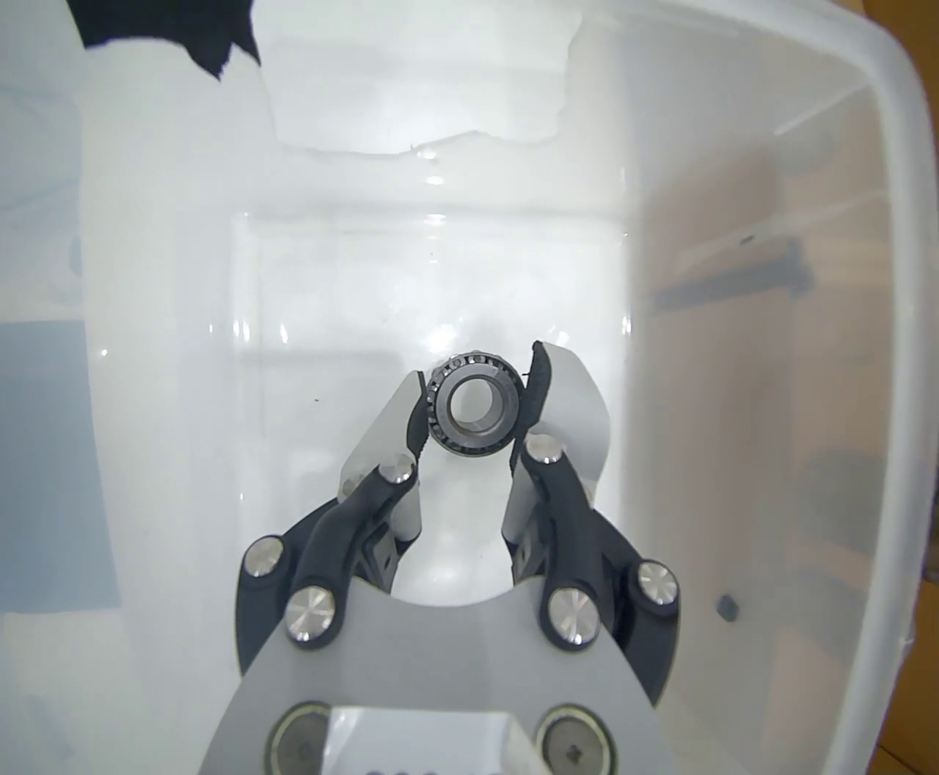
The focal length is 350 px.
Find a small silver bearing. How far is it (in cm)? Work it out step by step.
Position in the image: (477, 437)
Opposite edges: (461, 454), (482, 352)
Size in the image = √((482 − 461)² + (454 − 352)²) = 104 px
Physical size ≈ 3.7 cm
Distance from the camera = focal length × physical size ÷ size in the image = 350 × 3.7 ÷ 104 = 12.5 cm
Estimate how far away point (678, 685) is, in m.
0.138
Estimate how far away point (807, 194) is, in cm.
8.5
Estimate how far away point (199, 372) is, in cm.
13.3
